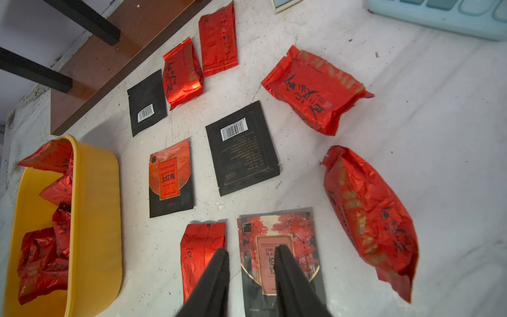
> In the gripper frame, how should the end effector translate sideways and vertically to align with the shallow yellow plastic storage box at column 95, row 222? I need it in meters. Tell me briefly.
You'd move 0.206 m to the left and 0.092 m down.
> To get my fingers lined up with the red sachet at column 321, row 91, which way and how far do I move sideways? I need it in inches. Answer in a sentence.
In the left-right direction, the red sachet at column 321, row 91 is displaced from the claw by 2.6 in to the right.
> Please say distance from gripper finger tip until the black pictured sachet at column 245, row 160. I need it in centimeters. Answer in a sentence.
The Euclidean distance from the gripper fingertips to the black pictured sachet at column 245, row 160 is 12.2 cm.
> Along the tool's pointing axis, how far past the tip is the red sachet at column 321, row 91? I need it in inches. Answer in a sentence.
Looking down the gripper's axis, the fingertips are behind the red sachet at column 321, row 91 by 4.5 in.
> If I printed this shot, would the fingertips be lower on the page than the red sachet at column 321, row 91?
Yes.
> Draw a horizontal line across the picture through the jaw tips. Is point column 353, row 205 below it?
No.
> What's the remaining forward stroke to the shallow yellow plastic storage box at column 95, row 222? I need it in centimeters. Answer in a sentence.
Along the tool axis, the shallow yellow plastic storage box at column 95, row 222 sits beyond the tool tip by 10.8 cm.
